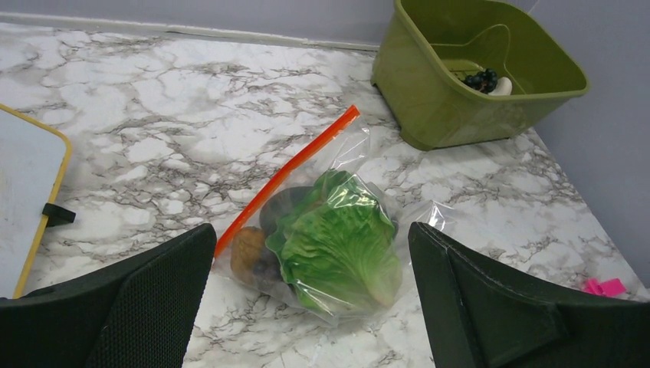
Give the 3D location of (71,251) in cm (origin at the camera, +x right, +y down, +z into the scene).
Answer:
(-29.1, 7.1, 37.2)

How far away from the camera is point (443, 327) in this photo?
109 millimetres

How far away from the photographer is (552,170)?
0.74m

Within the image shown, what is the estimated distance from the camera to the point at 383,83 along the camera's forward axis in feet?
2.12

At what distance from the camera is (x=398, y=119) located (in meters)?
0.63

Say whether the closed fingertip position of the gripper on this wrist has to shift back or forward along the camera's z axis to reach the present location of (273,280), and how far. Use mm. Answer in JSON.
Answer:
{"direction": "forward", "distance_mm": 203}

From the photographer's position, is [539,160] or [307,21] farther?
[539,160]

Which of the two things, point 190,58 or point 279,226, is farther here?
point 190,58

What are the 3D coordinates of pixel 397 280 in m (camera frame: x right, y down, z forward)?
(0.081, 0.108, 0.388)

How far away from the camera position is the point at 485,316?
8.0cm

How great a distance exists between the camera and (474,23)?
0.74m

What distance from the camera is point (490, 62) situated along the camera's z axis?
0.81 metres

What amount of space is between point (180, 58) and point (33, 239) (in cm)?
36.6

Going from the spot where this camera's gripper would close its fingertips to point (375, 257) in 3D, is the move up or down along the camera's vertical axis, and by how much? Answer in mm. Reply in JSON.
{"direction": "down", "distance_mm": 55}

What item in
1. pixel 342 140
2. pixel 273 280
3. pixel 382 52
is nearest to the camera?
pixel 273 280

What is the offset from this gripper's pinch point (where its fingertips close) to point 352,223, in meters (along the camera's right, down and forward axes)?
(0.031, 0.017, 0.183)

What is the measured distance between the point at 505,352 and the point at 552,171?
81.9 cm

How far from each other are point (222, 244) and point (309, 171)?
141 millimetres

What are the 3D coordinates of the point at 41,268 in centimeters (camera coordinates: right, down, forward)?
(-31.0, 8.7, 35.5)

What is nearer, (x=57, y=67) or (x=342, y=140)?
(x=342, y=140)

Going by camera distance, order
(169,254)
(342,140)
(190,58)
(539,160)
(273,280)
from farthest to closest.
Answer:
(539,160), (190,58), (342,140), (273,280), (169,254)

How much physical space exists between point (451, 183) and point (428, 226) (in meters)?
0.52

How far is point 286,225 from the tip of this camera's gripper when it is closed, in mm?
211

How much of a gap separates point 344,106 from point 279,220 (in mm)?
344

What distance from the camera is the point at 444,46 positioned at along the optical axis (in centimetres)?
76.9

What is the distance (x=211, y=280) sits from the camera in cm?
40.3

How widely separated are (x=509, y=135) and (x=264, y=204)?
0.59 m
